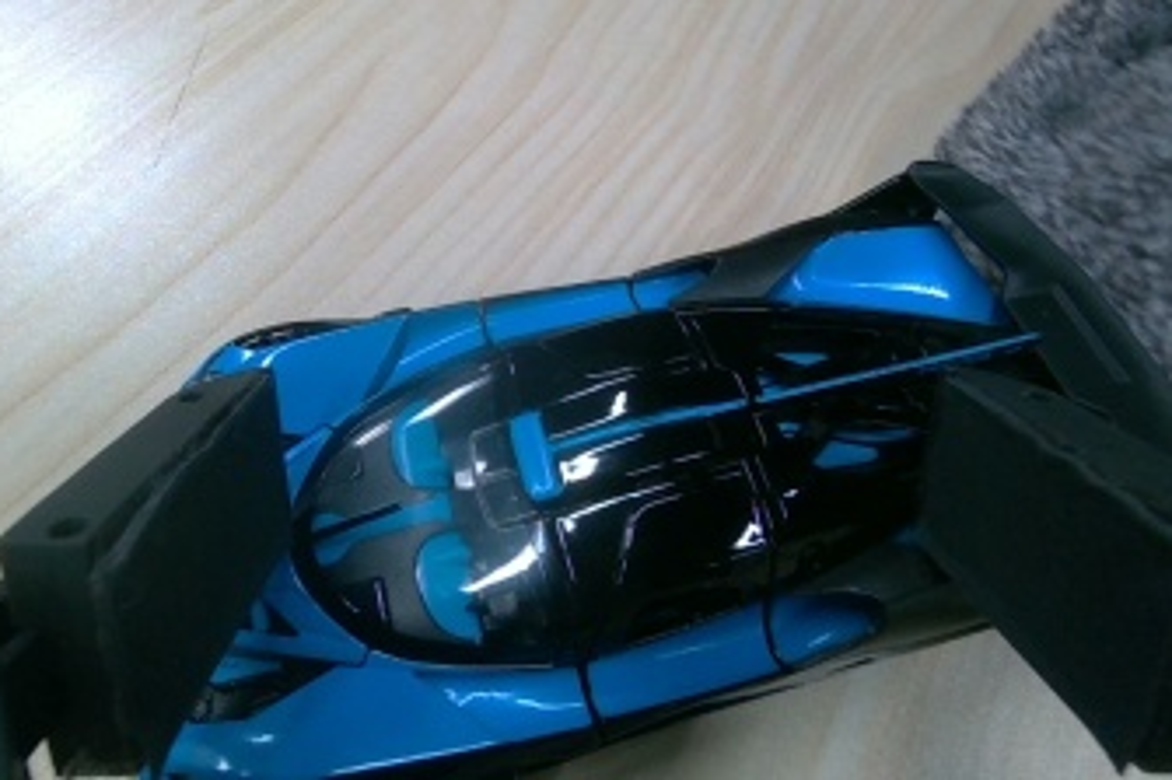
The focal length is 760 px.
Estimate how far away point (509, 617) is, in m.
0.093
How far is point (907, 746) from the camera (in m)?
0.111
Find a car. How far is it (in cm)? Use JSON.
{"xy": [606, 459], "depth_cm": 9.2}
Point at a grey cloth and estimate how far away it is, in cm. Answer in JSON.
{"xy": [1114, 131], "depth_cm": 13.8}
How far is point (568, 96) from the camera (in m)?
0.178
